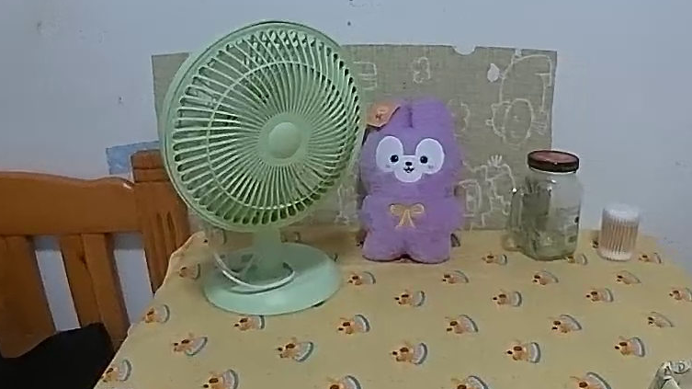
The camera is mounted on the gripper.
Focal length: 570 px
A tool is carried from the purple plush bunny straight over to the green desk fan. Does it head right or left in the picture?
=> Left.
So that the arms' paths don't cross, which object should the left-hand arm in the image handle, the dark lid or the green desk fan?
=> The green desk fan.
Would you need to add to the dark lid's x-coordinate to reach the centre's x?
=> No.
